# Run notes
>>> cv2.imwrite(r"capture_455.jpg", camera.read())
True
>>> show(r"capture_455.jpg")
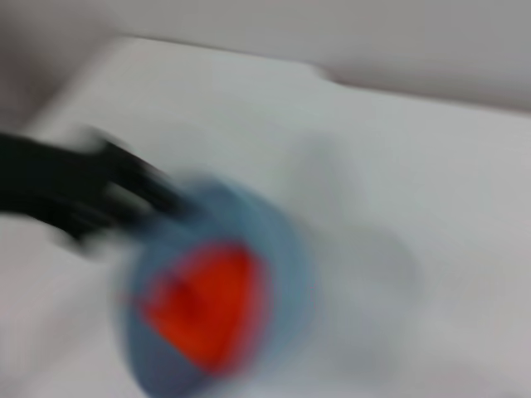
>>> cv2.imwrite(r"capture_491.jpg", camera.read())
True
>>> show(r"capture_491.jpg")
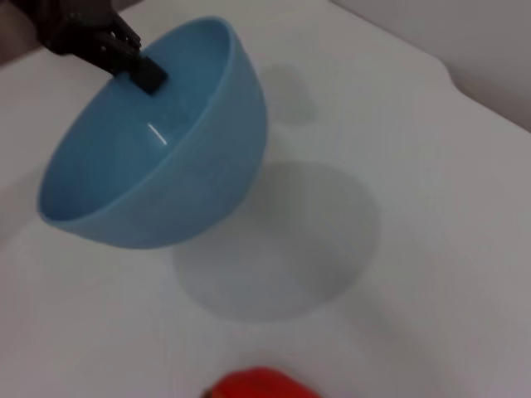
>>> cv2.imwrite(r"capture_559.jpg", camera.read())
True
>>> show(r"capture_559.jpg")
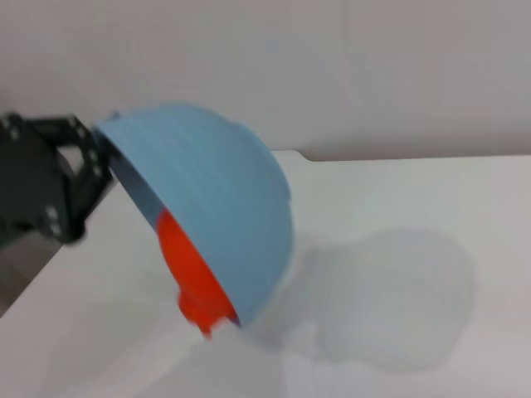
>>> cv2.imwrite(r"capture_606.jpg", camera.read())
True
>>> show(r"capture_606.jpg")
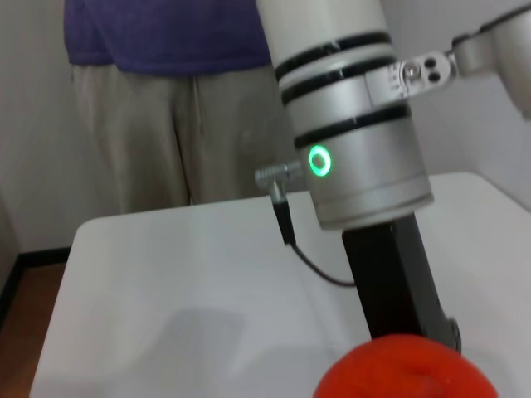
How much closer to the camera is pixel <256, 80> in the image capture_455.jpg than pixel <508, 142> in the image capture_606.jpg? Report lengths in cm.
12.9 centimeters
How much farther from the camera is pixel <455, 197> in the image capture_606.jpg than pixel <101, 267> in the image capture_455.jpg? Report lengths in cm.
20.0 centimeters
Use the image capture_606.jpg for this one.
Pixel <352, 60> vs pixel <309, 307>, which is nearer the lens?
Pixel <352, 60>
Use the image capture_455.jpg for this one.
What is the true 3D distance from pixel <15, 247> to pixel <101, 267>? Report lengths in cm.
~14.4 centimeters
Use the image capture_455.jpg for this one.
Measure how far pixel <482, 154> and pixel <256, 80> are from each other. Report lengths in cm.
~26.3 centimeters
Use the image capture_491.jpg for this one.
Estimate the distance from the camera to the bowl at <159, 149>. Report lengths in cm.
~38.2 centimeters
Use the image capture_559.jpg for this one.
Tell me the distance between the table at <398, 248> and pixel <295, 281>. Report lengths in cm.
~10.3 centimeters
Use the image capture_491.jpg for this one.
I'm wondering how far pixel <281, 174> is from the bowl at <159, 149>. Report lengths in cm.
~10.3 centimeters
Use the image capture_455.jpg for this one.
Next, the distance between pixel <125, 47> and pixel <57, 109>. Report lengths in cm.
~12.8 centimeters
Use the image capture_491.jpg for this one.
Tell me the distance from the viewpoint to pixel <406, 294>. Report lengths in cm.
~32.8 centimeters
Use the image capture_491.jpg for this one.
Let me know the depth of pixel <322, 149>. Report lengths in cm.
~43.1 centimeters
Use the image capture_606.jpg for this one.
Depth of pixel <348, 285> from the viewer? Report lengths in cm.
~52.5 centimeters
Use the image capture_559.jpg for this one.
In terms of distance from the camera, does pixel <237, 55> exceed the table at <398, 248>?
Yes
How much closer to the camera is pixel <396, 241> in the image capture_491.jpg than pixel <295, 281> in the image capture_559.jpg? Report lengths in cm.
12.3 centimeters
